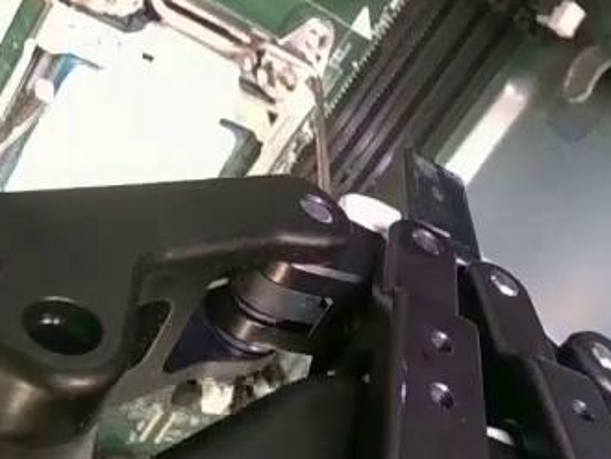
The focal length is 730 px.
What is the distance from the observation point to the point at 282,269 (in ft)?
0.338

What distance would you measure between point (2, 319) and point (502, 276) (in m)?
0.083

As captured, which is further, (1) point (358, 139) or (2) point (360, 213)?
(1) point (358, 139)

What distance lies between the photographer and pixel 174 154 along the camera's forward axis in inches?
6.98

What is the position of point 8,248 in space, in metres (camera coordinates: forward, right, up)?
(0.077, -0.029, -0.002)

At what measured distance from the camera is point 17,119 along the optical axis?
0.163 metres

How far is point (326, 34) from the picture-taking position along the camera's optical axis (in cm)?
18.0

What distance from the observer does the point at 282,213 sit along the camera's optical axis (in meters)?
0.106

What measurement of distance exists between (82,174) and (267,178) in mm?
75

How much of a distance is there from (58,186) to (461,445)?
12.5cm

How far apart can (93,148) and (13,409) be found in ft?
0.362

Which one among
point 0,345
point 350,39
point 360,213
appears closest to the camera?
point 0,345

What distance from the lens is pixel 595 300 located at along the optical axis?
0.582ft

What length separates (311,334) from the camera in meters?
0.111

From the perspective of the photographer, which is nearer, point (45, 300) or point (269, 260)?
point (45, 300)

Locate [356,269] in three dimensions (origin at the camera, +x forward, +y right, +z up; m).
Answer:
(0.111, 0.008, -0.006)

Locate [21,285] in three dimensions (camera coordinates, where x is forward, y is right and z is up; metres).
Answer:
(0.073, -0.027, -0.005)

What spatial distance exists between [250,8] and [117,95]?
0.036 m

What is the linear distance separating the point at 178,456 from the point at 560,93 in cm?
16.7

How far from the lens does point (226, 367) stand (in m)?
0.106

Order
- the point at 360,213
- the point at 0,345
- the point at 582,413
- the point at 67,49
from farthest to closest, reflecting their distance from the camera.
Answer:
the point at 67,49
the point at 360,213
the point at 582,413
the point at 0,345

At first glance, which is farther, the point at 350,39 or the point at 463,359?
the point at 350,39

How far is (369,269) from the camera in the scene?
0.113 metres
